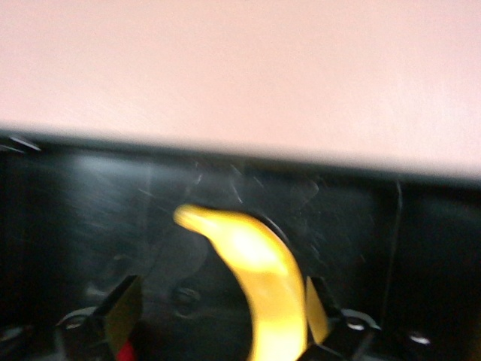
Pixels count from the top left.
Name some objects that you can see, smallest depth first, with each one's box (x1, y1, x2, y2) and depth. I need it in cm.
yellow banana: [174, 205, 307, 361], 18.6 cm
black plastic bin: [0, 135, 481, 361], 23.4 cm

